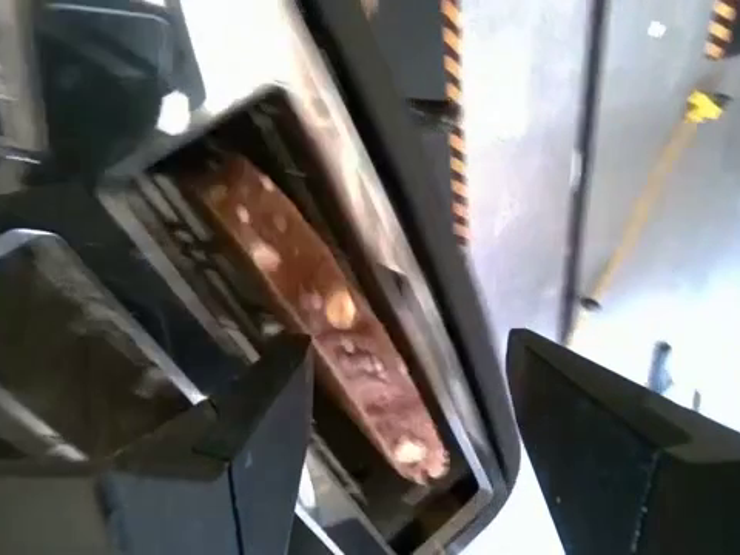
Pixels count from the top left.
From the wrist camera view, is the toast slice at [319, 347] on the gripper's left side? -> Yes.
